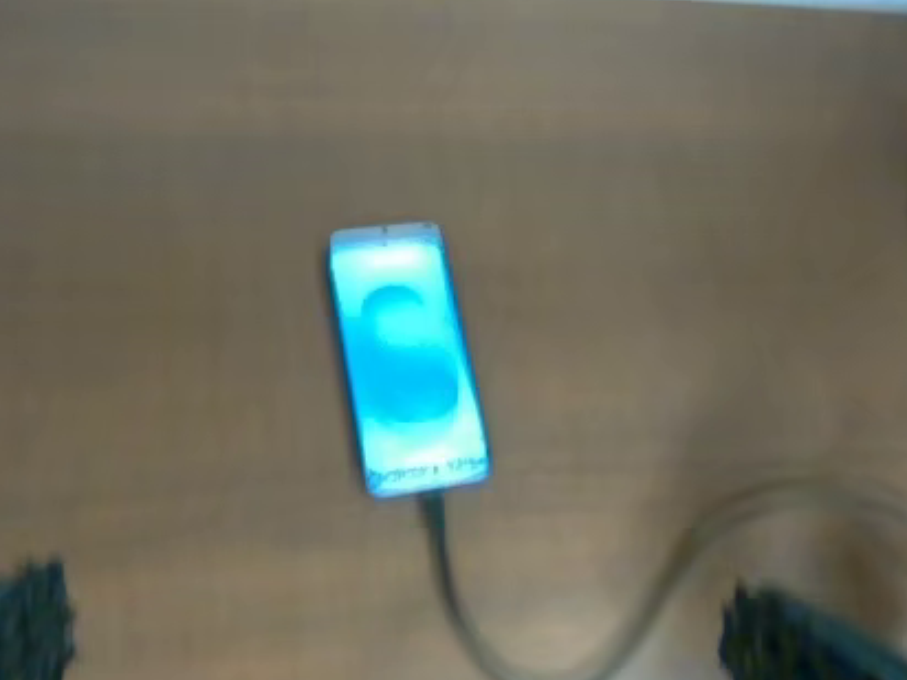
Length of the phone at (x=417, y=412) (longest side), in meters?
About 0.166 meters, I think.
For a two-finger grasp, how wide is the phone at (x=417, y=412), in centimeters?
I'd estimate 7.3 centimeters.
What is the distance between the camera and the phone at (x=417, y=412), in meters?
I'd estimate 0.416 meters.
